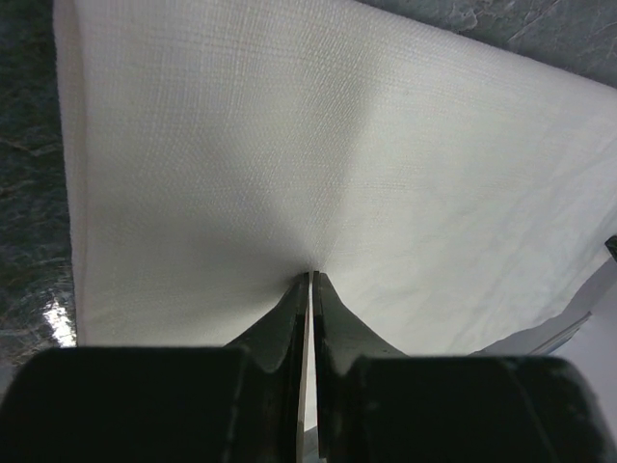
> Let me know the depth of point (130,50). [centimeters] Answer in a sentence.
Measured from the camera, point (130,50) is 7.3 centimeters away.
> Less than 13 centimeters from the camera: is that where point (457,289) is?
no
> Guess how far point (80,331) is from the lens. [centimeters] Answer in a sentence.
The depth of point (80,331) is 10.8 centimeters.
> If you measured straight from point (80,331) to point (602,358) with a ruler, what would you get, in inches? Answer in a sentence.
Between point (80,331) and point (602,358), the distance is 35.0 inches.
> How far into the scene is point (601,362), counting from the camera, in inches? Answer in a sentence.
Point (601,362) lies at roughly 28.2 inches from the camera.
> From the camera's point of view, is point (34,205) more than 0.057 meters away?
yes
